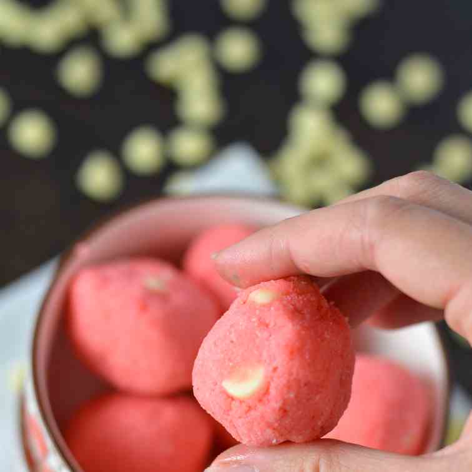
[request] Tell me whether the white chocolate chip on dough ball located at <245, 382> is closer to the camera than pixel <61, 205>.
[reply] Yes
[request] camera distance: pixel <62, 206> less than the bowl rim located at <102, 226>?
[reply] No
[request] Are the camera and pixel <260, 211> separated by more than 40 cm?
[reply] No
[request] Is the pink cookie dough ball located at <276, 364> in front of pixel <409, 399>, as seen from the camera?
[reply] Yes
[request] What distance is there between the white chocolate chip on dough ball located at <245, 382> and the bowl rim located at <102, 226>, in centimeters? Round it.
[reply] The Euclidean distance from the white chocolate chip on dough ball located at <245, 382> to the bowl rim located at <102, 226> measures 10 cm.
